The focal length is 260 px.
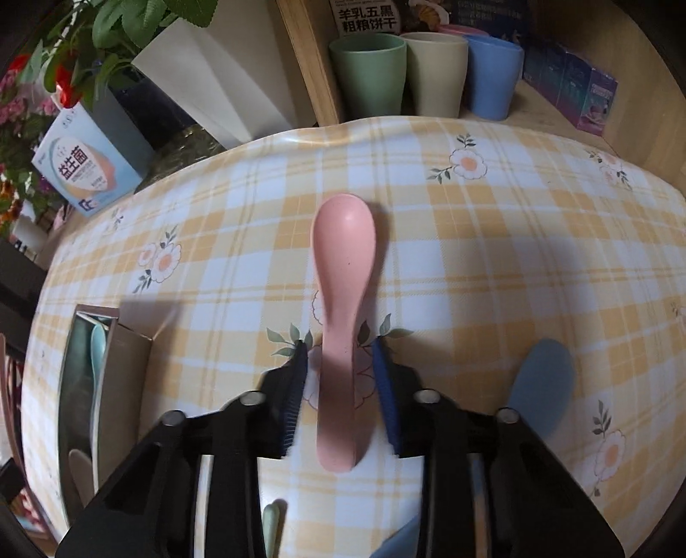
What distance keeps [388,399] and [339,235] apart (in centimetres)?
9.5

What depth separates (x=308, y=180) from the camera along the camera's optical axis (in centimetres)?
19.0

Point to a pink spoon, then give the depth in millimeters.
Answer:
[343,275], 140 millimeters

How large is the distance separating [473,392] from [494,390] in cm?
1.1

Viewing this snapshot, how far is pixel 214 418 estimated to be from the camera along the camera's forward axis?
0.065m

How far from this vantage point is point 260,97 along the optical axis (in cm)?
19.0

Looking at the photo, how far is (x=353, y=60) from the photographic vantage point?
16.0cm

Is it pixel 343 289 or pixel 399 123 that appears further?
pixel 399 123

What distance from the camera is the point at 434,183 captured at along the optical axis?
0.556 ft

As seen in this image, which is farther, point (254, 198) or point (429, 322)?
point (254, 198)

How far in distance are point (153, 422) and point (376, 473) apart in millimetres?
147

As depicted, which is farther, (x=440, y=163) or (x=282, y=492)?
(x=440, y=163)

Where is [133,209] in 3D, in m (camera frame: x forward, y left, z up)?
(0.262, 0.271, 0.100)

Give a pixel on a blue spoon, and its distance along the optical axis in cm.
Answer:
(542, 382), 9.4 cm

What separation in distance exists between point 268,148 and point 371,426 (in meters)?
0.234

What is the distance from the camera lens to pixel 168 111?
347mm

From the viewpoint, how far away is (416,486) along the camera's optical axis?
92mm

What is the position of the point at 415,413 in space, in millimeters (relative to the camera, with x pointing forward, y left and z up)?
(70, -23, -38)

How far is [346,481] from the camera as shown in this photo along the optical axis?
100mm
